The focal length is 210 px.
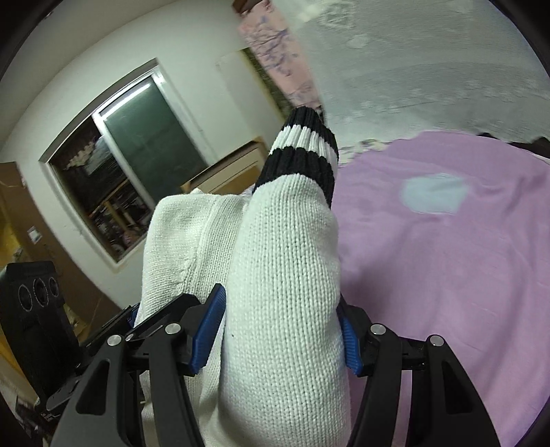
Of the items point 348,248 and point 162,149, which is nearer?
point 348,248

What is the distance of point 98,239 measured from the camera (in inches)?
50.63

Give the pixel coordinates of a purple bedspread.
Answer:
[447,275]

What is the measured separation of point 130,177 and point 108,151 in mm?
343

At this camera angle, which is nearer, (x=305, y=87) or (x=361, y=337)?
(x=361, y=337)

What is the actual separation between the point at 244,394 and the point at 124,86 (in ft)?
5.945

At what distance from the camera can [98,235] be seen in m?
1.326

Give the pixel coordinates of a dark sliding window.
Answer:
(138,151)

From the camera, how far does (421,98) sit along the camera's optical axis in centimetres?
47.4

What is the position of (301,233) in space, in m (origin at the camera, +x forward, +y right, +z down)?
(0.105, 0.012, 0.000)

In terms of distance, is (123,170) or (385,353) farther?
(123,170)

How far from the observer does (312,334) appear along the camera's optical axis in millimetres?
80

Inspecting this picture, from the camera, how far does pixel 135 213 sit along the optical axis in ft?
5.097

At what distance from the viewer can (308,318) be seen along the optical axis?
8.3 centimetres

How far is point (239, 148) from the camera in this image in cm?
143.2

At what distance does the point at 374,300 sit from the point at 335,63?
86.3 centimetres

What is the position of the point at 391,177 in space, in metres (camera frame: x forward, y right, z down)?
(0.468, 0.292, -0.142)

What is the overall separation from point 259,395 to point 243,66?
1.715 meters

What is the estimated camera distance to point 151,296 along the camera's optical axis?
13.2cm
